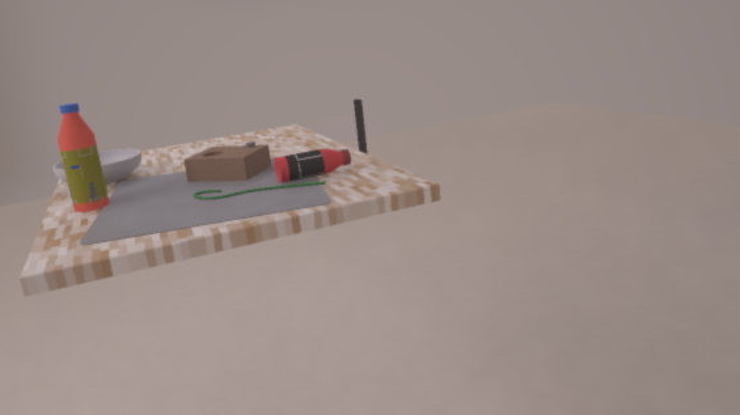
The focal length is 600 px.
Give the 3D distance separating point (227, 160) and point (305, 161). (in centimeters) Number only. 16
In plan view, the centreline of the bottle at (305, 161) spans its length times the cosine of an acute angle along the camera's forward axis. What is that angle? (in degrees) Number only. 69
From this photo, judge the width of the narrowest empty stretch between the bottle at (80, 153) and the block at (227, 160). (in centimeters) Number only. 15
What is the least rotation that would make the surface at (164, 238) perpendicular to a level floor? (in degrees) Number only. 88
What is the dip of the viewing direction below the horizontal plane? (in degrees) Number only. 18
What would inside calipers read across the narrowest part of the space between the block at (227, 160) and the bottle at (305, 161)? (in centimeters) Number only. 6
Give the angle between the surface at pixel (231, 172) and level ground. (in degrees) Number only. 90
